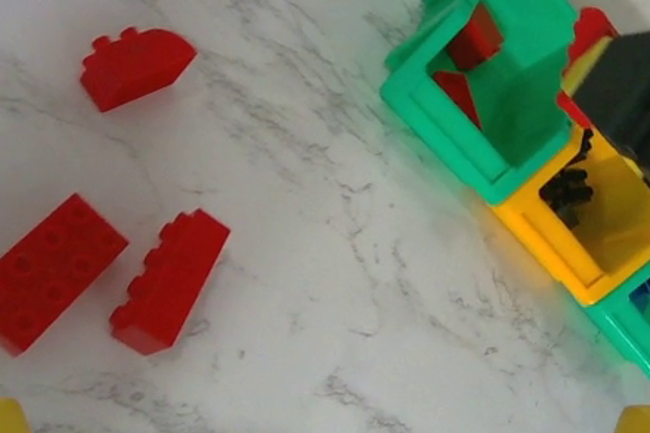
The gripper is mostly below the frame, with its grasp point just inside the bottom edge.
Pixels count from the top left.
Question: Is the red lego near (28, 287) left or right of the gripper, and by how much?
Answer: left: 4.5 inches

Question: What forward distance along the tool axis separates the fingertips from the red lego near (28, 287)?
Answer: 4.6 inches

